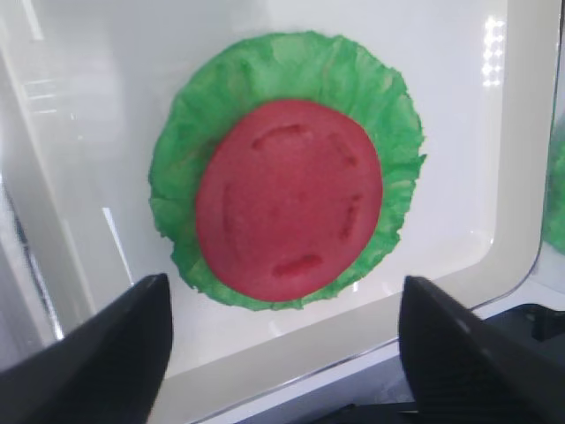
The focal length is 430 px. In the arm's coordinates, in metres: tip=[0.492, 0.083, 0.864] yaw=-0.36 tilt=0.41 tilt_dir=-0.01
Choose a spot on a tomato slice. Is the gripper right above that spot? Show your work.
Tomato slice: at (289, 199)
Going straight down, the gripper lands at: (232, 234)
Gap right in the picture: about 0.023 m
Gap up in the picture: about 0.012 m
Picture right, in the arm's axes = (cos(yaw), sin(yaw)) = (cos(-0.36), sin(-0.36)) = (0.936, -0.352)
Picture up, in the arm's axes = (-sin(yaw), cos(yaw)) = (0.352, 0.936)
Move = gap right * picture right + gap up * picture up = 0.023 * (0.936, -0.352) + 0.012 * (0.352, 0.936) = (0.026, 0.003) m
Goal = tip + move = (0.492, 0.083) + (0.026, 0.003) = (0.518, 0.086) m
Length of the move = sqrt(0.026^2 + 0.003^2) = 0.026 m
Lined up (within 0.02 m)? 0.026 >= 0.02, so no
